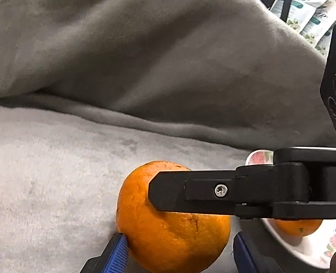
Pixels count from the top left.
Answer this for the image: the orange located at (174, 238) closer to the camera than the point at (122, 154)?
Yes.
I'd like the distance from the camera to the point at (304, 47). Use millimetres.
About 248 millimetres.
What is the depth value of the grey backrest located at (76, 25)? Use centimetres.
About 18.4 centimetres.
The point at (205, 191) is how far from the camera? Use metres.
About 0.082 metres.
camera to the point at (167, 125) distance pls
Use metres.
About 0.291 metres.
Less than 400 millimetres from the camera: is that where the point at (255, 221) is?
Yes.
